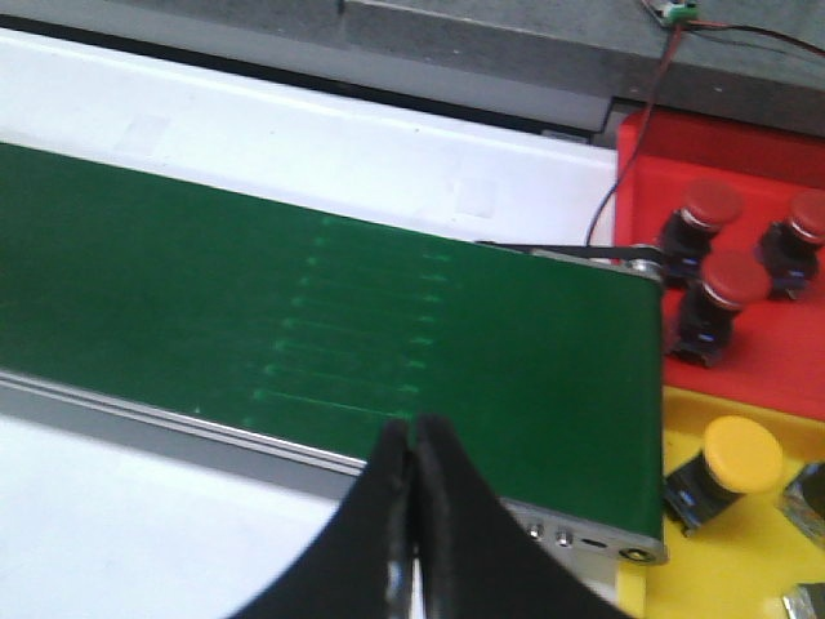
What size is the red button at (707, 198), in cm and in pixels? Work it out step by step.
True span: about 3.5 cm
Edges: (689, 183), (733, 220)
Apparent span = sqrt((733 - 689)^2 + (220 - 183)^2) = 57 px
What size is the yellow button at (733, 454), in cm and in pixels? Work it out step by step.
True span: about 3.5 cm
Edges: (704, 454), (781, 454)
Apparent span = 781 - 704 = 77 px
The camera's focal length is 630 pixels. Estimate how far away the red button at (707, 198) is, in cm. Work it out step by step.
Depth = focal length * true span / apparent span = 630 * 3.5 / 57 = 38.7 cm
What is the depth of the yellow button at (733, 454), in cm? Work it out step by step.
Depth = focal length * true span / apparent span = 630 * 3.5 / 77 = 28.6 cm
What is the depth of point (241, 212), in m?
0.386
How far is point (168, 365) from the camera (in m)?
0.326
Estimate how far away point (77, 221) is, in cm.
38.1
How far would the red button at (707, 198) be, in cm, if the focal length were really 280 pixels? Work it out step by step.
Depth = focal length * true span / apparent span = 280 * 3.5 / 57 = 17.2 cm
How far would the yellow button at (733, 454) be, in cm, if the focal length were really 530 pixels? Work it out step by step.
Depth = focal length * true span / apparent span = 530 * 3.5 / 77 = 24.1 cm
